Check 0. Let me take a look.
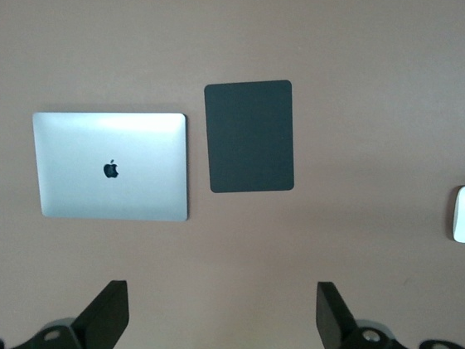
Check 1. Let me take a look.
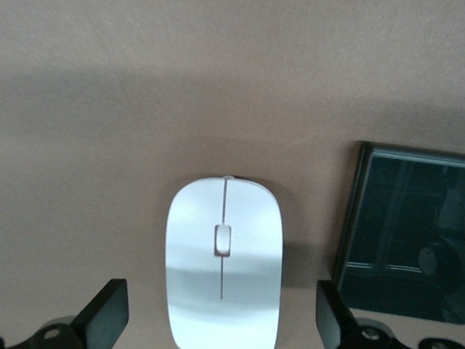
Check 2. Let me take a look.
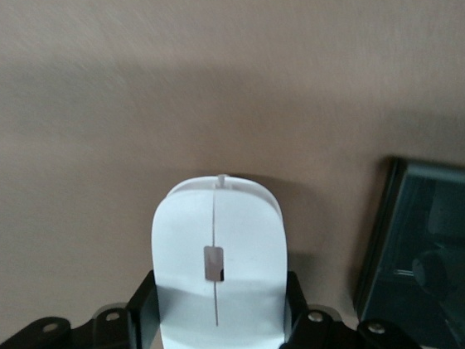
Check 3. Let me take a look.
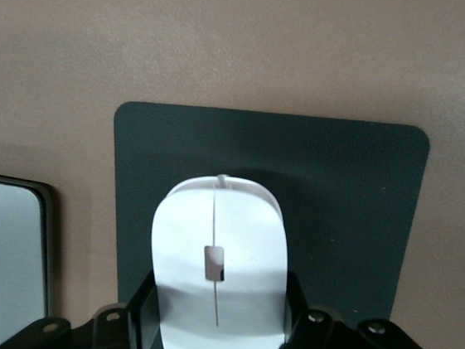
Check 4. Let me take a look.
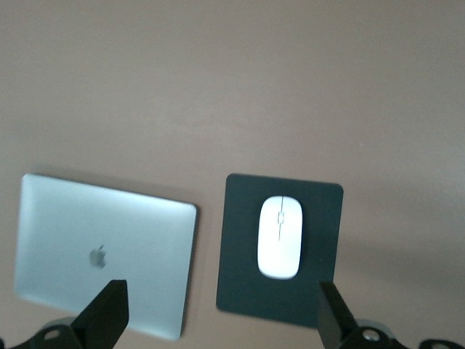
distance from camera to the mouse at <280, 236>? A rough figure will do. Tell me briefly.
Roughly 43 centimetres from the viewpoint.
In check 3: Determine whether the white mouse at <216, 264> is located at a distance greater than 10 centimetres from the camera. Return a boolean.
true
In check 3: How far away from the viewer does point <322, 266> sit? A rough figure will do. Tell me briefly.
Depth: 18 centimetres.
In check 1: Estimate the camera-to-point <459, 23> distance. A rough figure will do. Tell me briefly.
Close to 13 centimetres.
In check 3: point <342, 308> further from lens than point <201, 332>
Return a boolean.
true
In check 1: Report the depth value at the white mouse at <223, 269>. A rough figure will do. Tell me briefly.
About 15 centimetres.
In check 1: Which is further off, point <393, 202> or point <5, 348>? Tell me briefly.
I think point <393, 202>.
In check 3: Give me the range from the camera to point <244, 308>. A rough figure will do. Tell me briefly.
Estimated at 14 centimetres.
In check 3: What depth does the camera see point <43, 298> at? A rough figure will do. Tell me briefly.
Around 19 centimetres.
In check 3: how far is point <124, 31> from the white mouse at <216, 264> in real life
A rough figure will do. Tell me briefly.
roughly 12 centimetres
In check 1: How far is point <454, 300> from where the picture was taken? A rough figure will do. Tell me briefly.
About 15 centimetres.
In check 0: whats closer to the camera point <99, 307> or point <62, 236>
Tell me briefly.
Closer: point <99, 307>
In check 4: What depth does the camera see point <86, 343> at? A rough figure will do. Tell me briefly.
Close to 11 centimetres.
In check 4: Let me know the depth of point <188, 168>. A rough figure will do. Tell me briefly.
Roughly 48 centimetres.
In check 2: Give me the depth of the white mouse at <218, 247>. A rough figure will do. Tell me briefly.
The depth is 13 centimetres.
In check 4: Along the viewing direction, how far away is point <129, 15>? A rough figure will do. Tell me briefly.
The camera is 49 centimetres from point <129, 15>.
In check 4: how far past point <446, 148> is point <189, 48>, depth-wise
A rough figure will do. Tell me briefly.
Estimated 7 centimetres.
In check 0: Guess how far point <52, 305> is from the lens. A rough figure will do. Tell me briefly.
It's 71 centimetres away.
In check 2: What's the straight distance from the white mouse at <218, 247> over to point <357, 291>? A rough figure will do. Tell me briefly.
About 7 centimetres.
